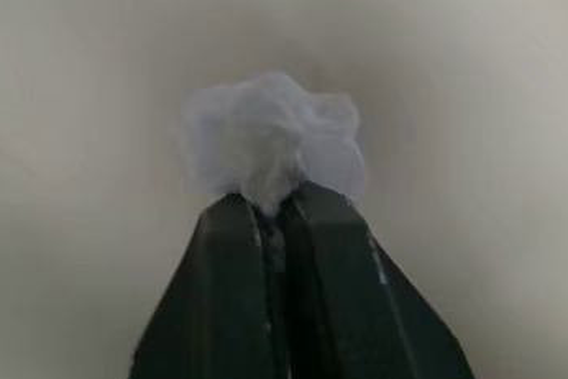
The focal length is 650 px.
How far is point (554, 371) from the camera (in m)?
0.118
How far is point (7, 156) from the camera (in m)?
0.105
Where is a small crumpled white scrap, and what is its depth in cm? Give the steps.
Location: (270, 136)
Opposite edges: (186, 154), (357, 134)
Size in pixels = √((357 − 186)² + (154 − 134)²) = 172 px
Physical size ≈ 2.6 cm
Depth = focal length × physical size / size in pixels = 650 × 2.6 / 172 = 9.8 cm
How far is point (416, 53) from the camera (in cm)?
12.9
